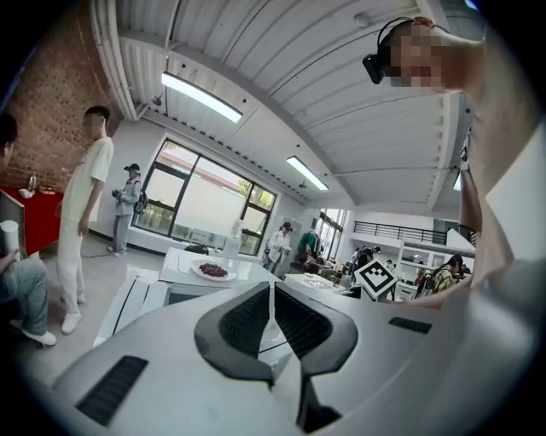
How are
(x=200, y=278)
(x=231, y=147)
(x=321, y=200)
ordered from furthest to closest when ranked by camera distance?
(x=321, y=200) > (x=231, y=147) > (x=200, y=278)

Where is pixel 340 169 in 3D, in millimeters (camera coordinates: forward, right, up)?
(2461, 1442, 1095)

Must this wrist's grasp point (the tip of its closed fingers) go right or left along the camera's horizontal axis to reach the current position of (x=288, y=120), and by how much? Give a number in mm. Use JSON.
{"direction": "right", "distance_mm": 217}

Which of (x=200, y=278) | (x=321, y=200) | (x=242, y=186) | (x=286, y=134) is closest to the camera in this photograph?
(x=200, y=278)

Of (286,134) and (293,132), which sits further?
(286,134)

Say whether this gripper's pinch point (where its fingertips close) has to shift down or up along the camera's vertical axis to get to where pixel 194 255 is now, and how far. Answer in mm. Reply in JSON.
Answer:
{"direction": "down", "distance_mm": 88}

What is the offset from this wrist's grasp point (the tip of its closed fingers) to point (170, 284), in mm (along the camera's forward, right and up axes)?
(129, -250, -97)

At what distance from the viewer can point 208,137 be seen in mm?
2589

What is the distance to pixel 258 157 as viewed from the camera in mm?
3014

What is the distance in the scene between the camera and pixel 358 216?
6333 millimetres

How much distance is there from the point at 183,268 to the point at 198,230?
2730mm

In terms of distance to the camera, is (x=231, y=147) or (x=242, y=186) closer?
(x=231, y=147)

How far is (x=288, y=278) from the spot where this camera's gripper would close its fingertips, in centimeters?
175.7

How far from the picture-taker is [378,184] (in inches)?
92.08

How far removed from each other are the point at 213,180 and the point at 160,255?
2266 mm

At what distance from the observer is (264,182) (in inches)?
152.33

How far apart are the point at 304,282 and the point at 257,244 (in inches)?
112.75

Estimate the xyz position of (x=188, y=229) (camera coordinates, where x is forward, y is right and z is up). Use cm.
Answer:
(292.6, -214.4, -21.2)

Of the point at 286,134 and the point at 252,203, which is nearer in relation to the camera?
the point at 286,134

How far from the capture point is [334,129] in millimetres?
1557

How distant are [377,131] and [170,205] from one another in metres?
4.19

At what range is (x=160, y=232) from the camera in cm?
251.8

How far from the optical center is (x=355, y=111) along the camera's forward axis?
1166 millimetres

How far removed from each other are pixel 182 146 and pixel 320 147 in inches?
125.62

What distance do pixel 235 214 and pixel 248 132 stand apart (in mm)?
2227

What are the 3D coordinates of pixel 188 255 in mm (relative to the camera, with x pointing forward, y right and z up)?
(454, -339, -136)

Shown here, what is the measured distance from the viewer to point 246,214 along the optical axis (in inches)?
155.45
